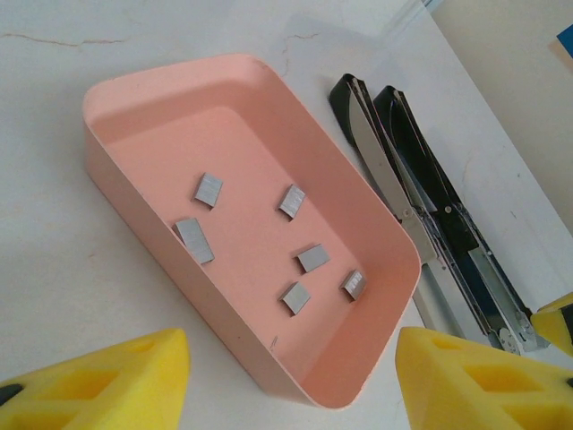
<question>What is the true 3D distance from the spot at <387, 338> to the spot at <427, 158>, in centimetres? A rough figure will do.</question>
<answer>Straight line: 21 cm.</answer>
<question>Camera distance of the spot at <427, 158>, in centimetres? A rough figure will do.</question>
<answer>Roughly 34 cm from the viewpoint.</answer>
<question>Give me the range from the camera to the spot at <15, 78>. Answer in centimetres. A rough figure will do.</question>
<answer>It's 18 cm away.</answer>
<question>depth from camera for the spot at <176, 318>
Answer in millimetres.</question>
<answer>The spot at <176, 318> sits about 170 mm away.</answer>
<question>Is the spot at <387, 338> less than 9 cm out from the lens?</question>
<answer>nope</answer>
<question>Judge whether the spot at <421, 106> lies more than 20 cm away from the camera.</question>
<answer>yep</answer>
